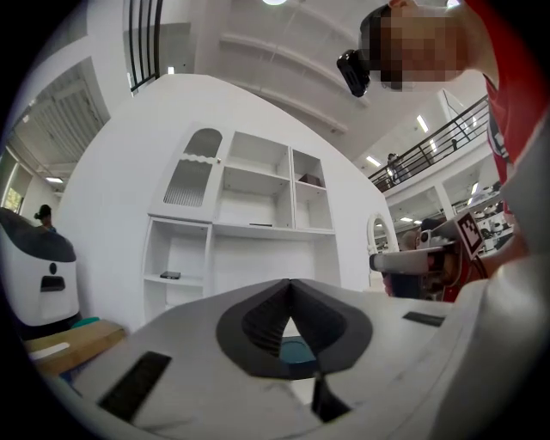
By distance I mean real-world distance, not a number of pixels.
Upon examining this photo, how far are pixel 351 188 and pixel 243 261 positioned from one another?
1372 mm

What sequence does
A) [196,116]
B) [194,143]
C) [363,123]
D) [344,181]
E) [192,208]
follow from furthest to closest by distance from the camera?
[363,123]
[344,181]
[196,116]
[194,143]
[192,208]

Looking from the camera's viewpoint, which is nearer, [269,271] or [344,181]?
[269,271]

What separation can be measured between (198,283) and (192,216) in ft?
0.84

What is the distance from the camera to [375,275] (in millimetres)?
954

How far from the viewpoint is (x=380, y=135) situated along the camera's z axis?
326.0cm

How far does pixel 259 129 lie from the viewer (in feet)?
3.67

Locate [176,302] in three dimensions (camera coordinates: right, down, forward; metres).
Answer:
(-0.500, 0.410, 0.472)

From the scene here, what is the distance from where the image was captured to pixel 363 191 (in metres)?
1.50

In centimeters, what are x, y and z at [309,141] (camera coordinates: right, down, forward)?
(37.1, -92.4, 139.3)

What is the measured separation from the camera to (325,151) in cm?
145.0

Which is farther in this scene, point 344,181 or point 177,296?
point 344,181

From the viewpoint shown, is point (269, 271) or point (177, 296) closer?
point (177, 296)

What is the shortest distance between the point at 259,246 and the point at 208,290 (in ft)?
1.24

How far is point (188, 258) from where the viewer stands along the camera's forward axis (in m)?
0.59

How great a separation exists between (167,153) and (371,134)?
5.40 metres

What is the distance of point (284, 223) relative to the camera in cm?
74.1

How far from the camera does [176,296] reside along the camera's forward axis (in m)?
0.48

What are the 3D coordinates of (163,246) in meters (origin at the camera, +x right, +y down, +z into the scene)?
(-0.545, 0.131, 0.490)

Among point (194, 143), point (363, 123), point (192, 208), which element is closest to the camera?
point (192, 208)

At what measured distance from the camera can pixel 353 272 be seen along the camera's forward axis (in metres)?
0.96

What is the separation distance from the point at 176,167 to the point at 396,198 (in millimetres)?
4254

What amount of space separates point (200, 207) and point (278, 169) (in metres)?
0.65
